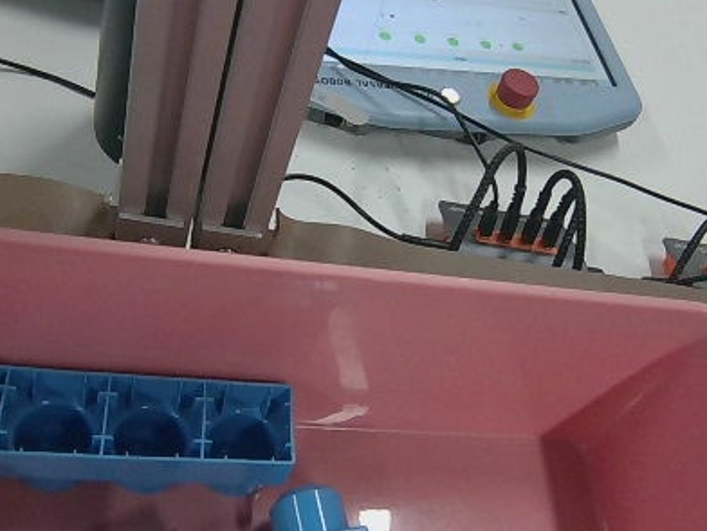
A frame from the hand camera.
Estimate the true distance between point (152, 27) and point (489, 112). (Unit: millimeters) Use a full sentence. The distance from point (152, 27) to point (489, 112) is 379 mm.
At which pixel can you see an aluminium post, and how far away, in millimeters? (242, 35), 278 mm
